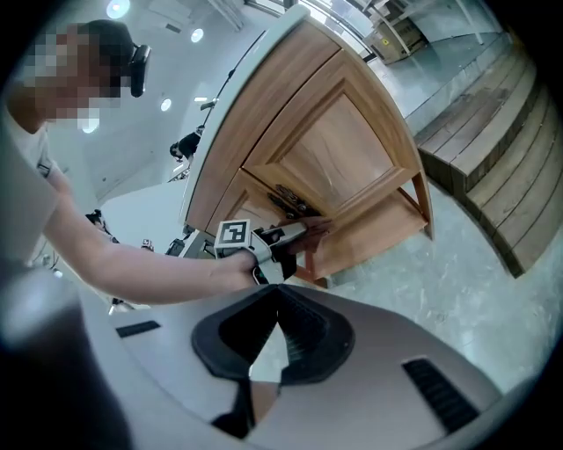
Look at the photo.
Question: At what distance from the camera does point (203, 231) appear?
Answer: 362mm from the camera.

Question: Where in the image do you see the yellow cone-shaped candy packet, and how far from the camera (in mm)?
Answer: I don't see any yellow cone-shaped candy packet in this image.

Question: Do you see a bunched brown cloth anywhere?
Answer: No

